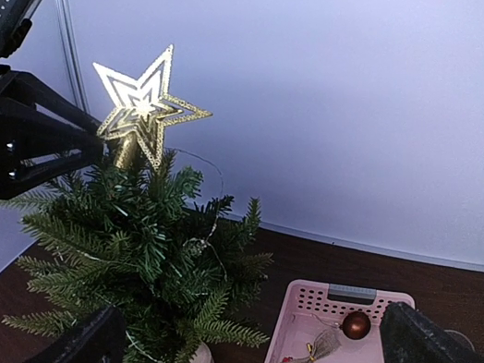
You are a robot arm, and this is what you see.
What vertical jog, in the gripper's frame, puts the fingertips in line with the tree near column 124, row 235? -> Down: 4.0 cm
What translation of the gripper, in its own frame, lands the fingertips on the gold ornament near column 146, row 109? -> Left: 7.2 cm, up: 3.7 cm, forward: 13.9 cm
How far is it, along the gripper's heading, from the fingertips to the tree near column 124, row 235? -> Approx. 9.9 cm
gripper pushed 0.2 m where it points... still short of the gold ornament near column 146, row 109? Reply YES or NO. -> NO
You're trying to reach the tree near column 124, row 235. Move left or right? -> Left
